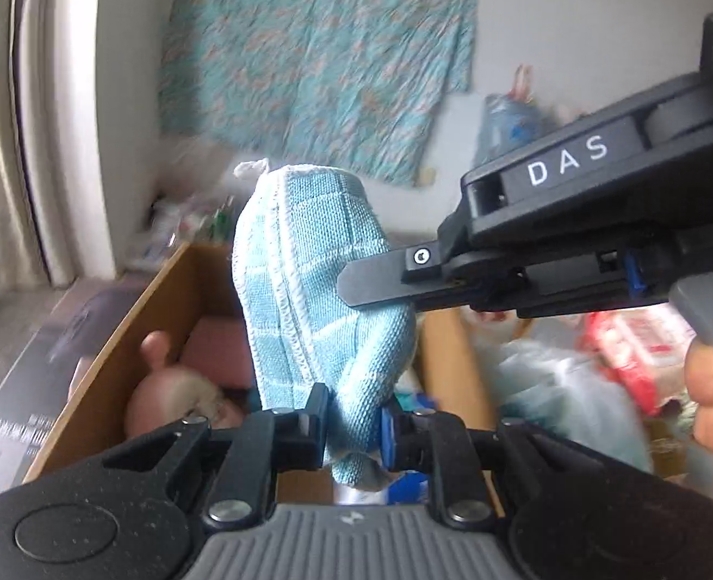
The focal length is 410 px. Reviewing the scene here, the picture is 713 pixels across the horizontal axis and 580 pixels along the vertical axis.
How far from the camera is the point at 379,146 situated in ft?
5.793

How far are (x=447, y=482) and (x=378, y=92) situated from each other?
1808 mm

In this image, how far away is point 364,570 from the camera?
0.155ft

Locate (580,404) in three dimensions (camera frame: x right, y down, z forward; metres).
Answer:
(0.176, 0.089, 0.279)

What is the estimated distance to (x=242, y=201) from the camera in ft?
6.063

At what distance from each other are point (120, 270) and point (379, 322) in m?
1.593

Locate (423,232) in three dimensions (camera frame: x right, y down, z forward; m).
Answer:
(0.336, -0.285, 2.008)

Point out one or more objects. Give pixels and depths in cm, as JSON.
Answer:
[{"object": "floral blanket", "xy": [314, 46], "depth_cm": 151.3}, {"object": "light blue woven cloth", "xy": [293, 274], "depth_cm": 15.1}, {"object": "open cardboard box", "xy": [129, 328], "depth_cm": 30.5}]

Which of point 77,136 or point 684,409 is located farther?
point 77,136

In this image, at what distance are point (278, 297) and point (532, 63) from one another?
6.410ft

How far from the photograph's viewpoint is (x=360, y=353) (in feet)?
0.450

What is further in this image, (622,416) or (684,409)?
(684,409)

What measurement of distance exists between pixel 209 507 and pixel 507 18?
2.020 metres

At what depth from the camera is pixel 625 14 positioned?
1.381m

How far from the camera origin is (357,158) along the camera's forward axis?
70.42 inches

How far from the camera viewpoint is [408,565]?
0.048 m

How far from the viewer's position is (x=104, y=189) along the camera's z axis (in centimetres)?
123.8

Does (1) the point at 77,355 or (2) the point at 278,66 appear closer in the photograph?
(1) the point at 77,355
